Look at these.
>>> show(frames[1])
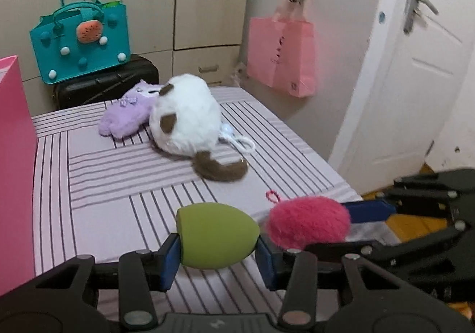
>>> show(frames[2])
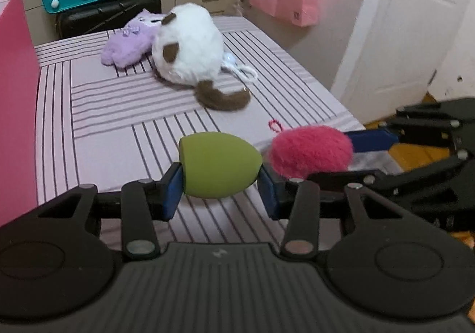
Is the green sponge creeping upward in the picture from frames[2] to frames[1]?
No
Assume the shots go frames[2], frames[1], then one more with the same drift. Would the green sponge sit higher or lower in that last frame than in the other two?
Lower
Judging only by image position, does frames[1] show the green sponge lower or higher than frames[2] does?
Lower
